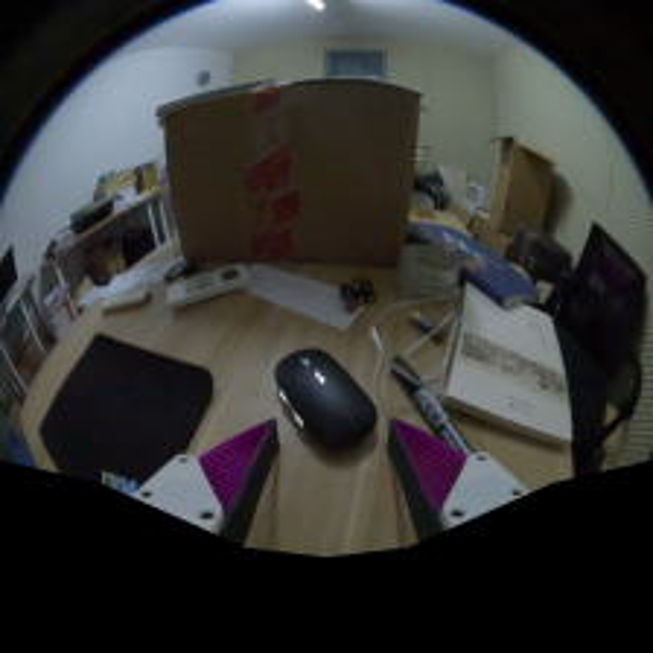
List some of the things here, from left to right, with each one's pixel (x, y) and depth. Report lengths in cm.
1. cardboard box: [147, 176], 162.5 cm
2. white paper sheet: [155, 272], 41.6 cm
3. white remote control: [196, 290], 32.7 cm
4. cardboard box: [301, 170], 31.3 cm
5. white paper sheet: [316, 301], 33.4 cm
6. black computer mouse: [322, 397], 18.6 cm
7. clear plastic container: [424, 269], 31.6 cm
8. black marker pen: [438, 421], 18.7 cm
9. cardboard box: [482, 228], 176.0 cm
10. blue book: [488, 272], 36.3 cm
11. white book: [508, 371], 21.7 cm

